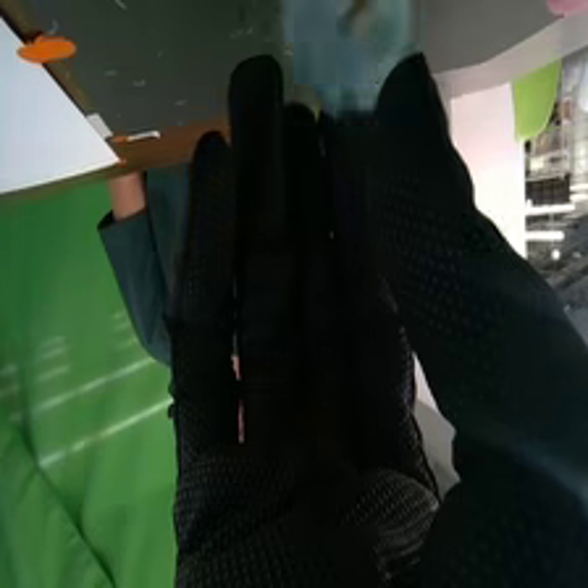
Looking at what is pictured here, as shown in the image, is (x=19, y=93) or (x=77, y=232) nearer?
(x=19, y=93)

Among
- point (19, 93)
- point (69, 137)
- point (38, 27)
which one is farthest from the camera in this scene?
point (69, 137)

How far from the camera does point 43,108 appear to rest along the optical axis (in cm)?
16.2

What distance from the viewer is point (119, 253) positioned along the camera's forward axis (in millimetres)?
622

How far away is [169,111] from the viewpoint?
0.220 metres

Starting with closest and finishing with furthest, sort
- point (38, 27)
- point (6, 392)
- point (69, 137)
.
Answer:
1. point (38, 27)
2. point (69, 137)
3. point (6, 392)

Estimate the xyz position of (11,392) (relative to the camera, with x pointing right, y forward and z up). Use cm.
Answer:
(-95.9, 99.1, -19.1)

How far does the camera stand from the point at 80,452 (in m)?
1.080

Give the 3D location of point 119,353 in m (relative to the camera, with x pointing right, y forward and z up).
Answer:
(-0.671, 1.116, -0.130)

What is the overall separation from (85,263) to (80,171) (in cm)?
96.2

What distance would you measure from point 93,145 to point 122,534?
1208 millimetres

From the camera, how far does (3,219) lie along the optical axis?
0.967 metres

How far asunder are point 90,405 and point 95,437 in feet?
0.232

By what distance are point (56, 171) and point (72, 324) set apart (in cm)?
100.2

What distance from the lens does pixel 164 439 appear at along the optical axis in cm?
119.7

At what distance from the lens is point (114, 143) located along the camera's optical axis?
239mm

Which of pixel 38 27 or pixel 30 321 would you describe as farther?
pixel 30 321

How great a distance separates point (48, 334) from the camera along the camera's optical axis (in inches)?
40.33

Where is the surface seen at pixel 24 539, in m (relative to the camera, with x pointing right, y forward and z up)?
(-0.970, 1.054, -0.497)

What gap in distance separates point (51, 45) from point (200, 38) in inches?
2.40

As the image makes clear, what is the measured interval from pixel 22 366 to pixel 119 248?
27.69 inches

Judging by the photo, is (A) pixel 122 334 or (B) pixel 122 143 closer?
(B) pixel 122 143

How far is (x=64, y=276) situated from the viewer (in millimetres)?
1036
